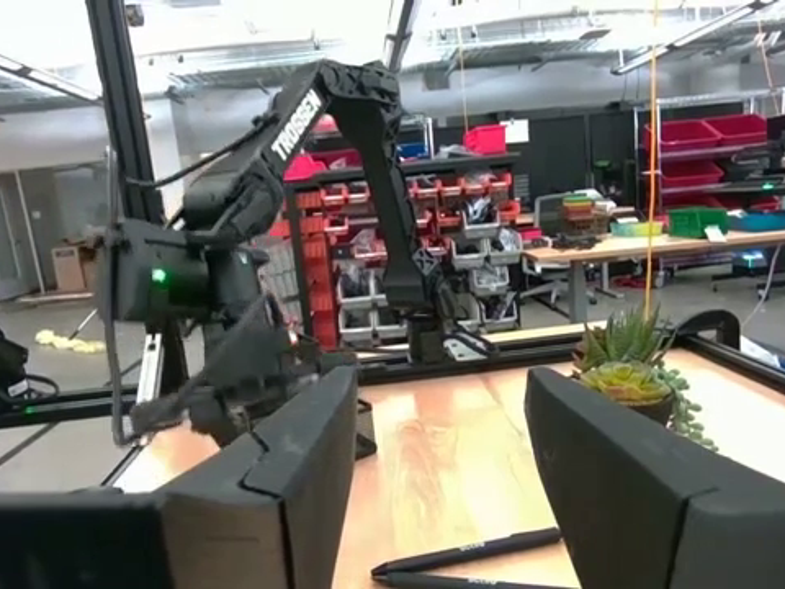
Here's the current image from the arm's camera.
(1) Which way does the potted plant at (622, 349) travel if it's shoved outward, away from the photo's middle, left or right?
Solution: right
(2) As the camera sees it, are both 'the gripper isn't left of the black pen at (515, 542)' and 'the black pen at (515, 542) isn't right of the gripper' true?
Solution: no
(3) After a vertical flip (top swapped with bottom), which half of the image would the potted plant at (622, 349) be in, right or left?
Solution: right
